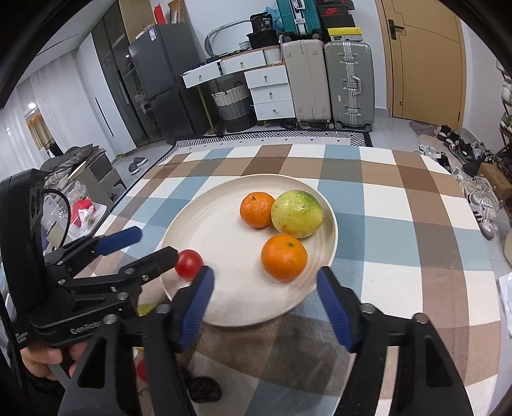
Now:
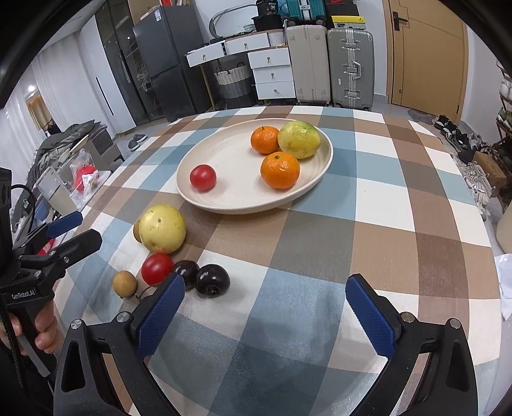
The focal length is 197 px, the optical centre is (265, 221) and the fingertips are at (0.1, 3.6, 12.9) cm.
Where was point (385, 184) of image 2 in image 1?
[396, 267]
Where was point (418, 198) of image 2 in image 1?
[431, 280]
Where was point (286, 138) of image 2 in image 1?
[280, 220]
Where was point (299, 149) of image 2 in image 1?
[297, 233]
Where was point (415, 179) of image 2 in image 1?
[429, 249]
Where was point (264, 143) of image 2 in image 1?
[256, 218]
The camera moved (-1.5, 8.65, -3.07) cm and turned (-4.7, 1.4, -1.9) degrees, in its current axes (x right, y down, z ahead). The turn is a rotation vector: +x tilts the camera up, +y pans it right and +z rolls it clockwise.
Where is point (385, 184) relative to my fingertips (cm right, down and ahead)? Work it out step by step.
In image 1: (396, 267)
Lens distortion: too large to triangulate
Depth: about 21.3 cm
Right of the camera: about 15.2 cm
Down from the camera: about -4.7 cm
Offset = (right, down, depth) - fingertips = (15.2, -4.7, 21.3) - (0.1, 3.6, 12.9) = (15.1, -8.3, 8.4) cm
Between the fingers? no
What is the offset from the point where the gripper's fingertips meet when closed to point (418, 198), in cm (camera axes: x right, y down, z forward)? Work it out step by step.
In image 1: (431, 280)
Lens distortion: too large to triangulate
Depth: about 19.0 cm
Right of the camera: about 19.1 cm
Down from the camera: about -2.8 cm
Offset = (right, down, depth) - fingertips = (19.1, -2.8, 19.0) - (0.1, 3.6, 12.9) = (19.0, -6.4, 6.1) cm
Between the fingers? no
